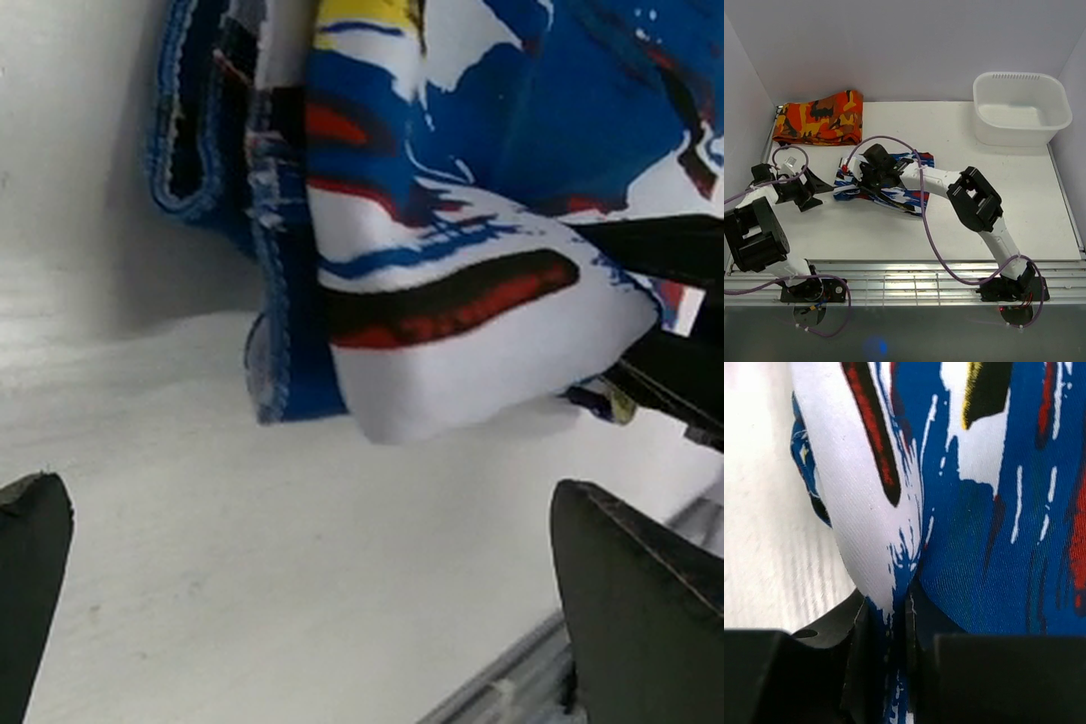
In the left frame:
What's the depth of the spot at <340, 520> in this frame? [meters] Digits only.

0.289

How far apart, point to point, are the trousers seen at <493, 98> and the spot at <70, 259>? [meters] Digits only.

0.112

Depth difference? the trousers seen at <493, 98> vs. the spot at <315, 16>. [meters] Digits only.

0.061

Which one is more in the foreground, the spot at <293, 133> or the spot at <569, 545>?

spot at <569, 545>

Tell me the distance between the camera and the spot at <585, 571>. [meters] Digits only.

0.129

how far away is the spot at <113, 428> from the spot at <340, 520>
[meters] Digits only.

0.113

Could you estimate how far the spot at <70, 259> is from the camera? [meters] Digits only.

0.170

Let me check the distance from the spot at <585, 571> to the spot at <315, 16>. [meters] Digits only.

0.106

